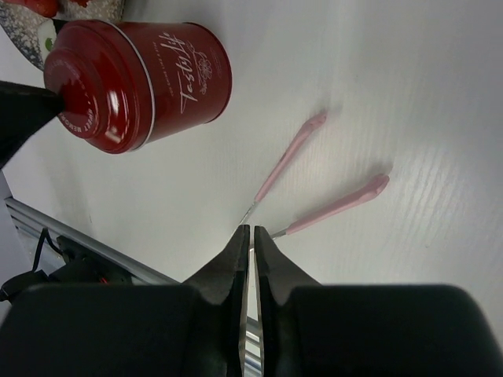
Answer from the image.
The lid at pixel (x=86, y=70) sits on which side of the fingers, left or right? Easy: left.
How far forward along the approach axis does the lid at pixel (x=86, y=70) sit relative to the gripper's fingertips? Estimated 3.3 in.
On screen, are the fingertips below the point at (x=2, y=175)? Yes.
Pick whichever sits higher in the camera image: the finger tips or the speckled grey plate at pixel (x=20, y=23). The speckled grey plate at pixel (x=20, y=23) is higher in the camera image.
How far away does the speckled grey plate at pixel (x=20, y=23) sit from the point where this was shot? The depth is 14.1 in.
